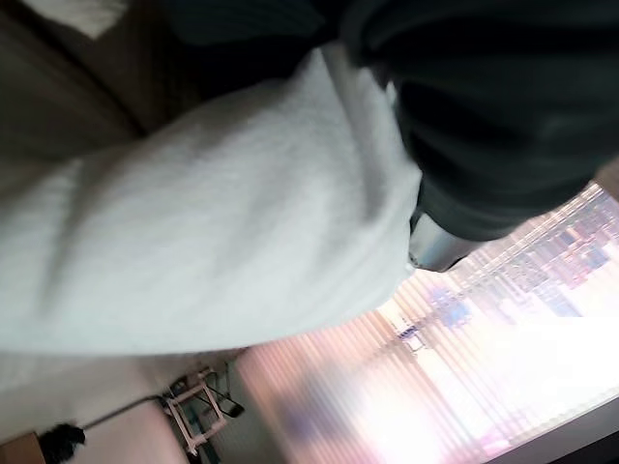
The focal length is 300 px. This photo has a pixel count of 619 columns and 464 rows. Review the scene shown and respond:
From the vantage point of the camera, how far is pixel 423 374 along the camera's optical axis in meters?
1.469

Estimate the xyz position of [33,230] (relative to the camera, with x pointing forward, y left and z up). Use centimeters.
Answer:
(8.2, 7.6, 0.5)

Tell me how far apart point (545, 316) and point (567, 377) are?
23.2 cm

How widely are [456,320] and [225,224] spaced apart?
1.517 metres

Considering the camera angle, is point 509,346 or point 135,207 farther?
point 509,346

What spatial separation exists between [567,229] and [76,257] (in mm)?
1530

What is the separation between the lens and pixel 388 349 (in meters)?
1.580

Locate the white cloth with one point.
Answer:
(223, 232)

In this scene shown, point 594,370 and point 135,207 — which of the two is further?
point 594,370

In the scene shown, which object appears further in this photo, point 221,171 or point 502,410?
point 502,410

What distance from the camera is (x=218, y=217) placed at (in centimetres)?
8.6

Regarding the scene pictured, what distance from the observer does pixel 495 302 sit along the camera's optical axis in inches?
51.86

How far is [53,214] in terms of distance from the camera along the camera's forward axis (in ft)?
0.240

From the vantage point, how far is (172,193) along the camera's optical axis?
0.280ft

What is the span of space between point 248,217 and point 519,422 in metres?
1.583

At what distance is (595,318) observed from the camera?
112.0cm

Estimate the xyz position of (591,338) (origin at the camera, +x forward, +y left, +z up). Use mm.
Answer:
(1122, -1022, -333)

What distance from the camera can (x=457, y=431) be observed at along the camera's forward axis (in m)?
1.351
